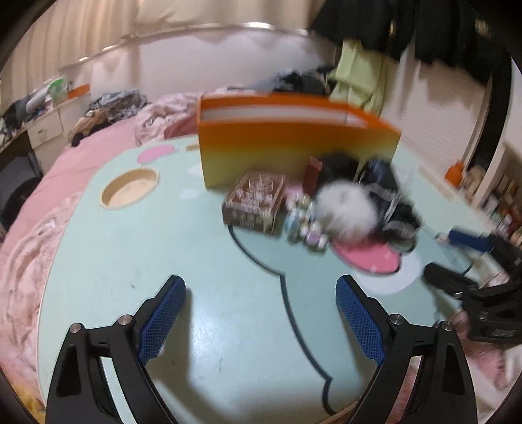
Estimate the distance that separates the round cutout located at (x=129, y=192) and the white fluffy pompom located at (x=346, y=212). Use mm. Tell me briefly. 212 mm
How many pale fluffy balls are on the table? Just one.
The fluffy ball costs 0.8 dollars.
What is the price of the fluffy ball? The fluffy ball costs 0.8 dollars.
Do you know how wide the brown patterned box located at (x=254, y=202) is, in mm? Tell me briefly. Around 41 mm across.
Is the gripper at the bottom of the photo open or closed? The gripper is open, with its two jaws apart.
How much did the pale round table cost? I can't tell from the photo how much the table cost.
